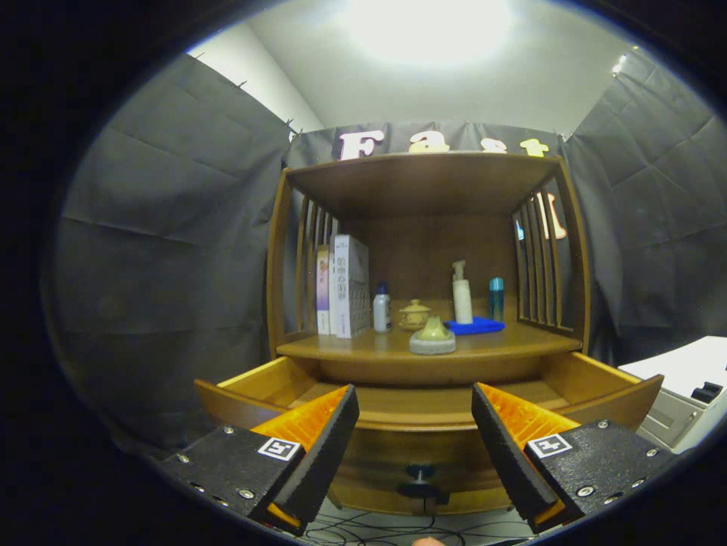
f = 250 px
Which of the countertop at (496, 345) or the spot at pixel (522, 118) is the shorter distance from the camera? Reply in plain English.
Depth-wise, of the countertop at (496, 345) and the spot at pixel (522, 118), the nearer is the countertop at (496, 345).
How much further away from here is the spot at pixel (246, 209) than the spot at pixel (329, 189)? Reply in plain English.
The spot at pixel (246, 209) is more remote from the camera than the spot at pixel (329, 189) by 0.522 m.
Need the camera-distance difference: the spot at pixel (563, 251) minus the cabinet at (426, 250). Reply in plain English.
Taking the cabinet at (426, 250) as the reference, the spot at pixel (563, 251) is farther away by 0.209 m.
Between the cabinet at (426, 250) and the small lidded pot at (413, 317), what's the distance? Reply in plain English.
The real-world distance between the cabinet at (426, 250) and the small lidded pot at (413, 317) is approximately 0.246 m.
Tell me the distance from the camera to the small lidded pot at (413, 317). Reply in plain English.
Relative to the camera, the small lidded pot at (413, 317) sits at a depth of 0.561 m.
What distance is the spot at pixel (284, 427) from the camera at? Reply in plain English.
Judging by eye, the spot at pixel (284, 427) is 0.092 m from the camera.
